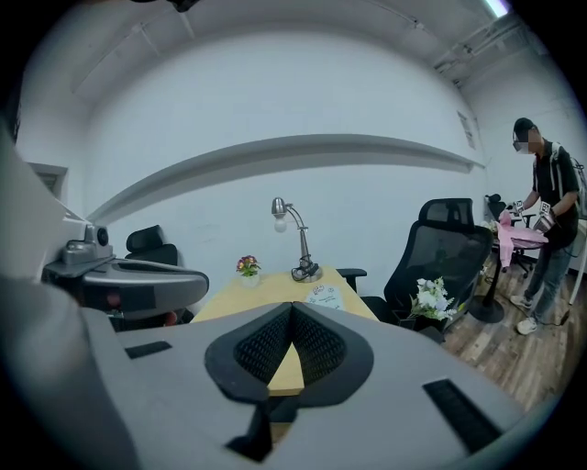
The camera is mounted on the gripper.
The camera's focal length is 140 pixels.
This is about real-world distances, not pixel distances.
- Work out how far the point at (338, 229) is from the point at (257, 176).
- 0.673 metres.
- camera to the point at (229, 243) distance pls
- 0.899 metres.
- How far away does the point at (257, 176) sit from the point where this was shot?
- 0.861 metres.
